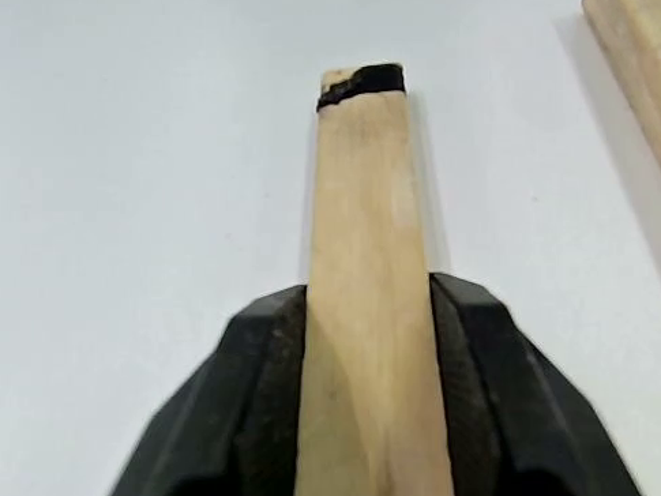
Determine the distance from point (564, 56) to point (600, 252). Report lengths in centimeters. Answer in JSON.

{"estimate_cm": 8.1}

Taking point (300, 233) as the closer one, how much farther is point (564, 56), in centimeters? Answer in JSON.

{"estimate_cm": 2.4}

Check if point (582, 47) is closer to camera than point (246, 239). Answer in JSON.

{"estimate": false}

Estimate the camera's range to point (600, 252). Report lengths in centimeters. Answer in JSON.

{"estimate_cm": 10.9}

